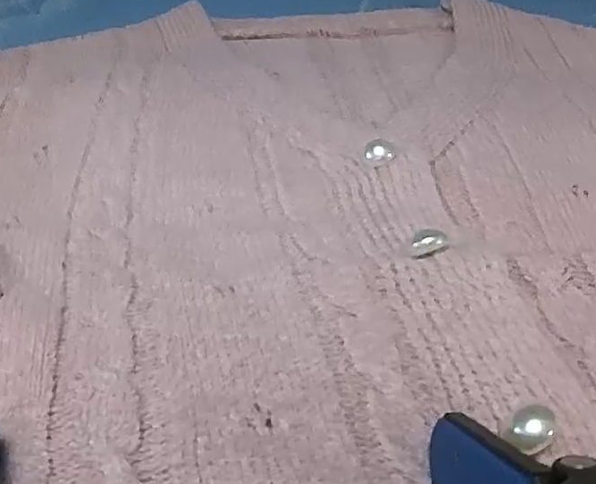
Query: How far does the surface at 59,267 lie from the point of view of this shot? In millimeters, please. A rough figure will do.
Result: 191 mm from the camera.
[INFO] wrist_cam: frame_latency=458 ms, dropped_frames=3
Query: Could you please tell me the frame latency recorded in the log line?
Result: 458 ms
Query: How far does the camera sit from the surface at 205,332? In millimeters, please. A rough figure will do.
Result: It's 168 mm away.
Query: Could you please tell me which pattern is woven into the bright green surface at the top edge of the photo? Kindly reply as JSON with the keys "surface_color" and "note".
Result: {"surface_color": "blue", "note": "The surface at the top edge is blue, not bright green, and no clear woven pattern can be made out."}
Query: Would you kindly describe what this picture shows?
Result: A pale pink knitted cardigan with pearly buttons is laid out on a blue surface, with part of a blue and black gripper visible at the bottom right.
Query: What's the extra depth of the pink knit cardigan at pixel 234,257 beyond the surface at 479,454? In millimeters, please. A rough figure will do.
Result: About 82 mm further away.
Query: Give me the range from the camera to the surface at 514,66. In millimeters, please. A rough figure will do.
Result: 314 mm or so.
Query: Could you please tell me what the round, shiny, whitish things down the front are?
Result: Pearl-like buttons
